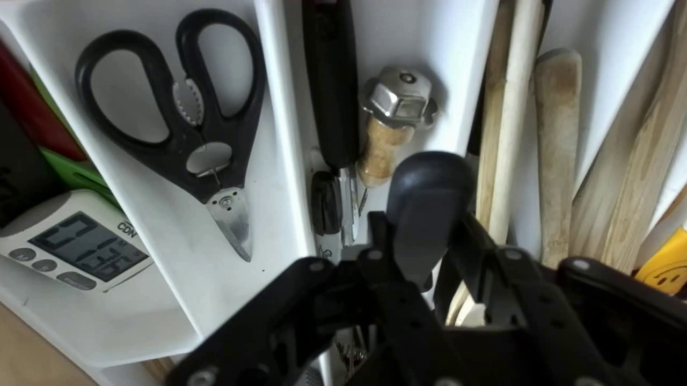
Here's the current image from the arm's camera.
distance from point (x=505, y=269) to point (x=157, y=145) (mm): 173
distance from point (x=360, y=103) to point (x=507, y=170) (mm): 96
distance from point (x=332, y=118) to point (x=471, y=109) (mm): 75
camera depth of point (x=157, y=145) (mm): 201
point (x=505, y=269) or point (x=332, y=118) in front: point (x=505, y=269)
depth of point (x=471, y=109) (mm): 206
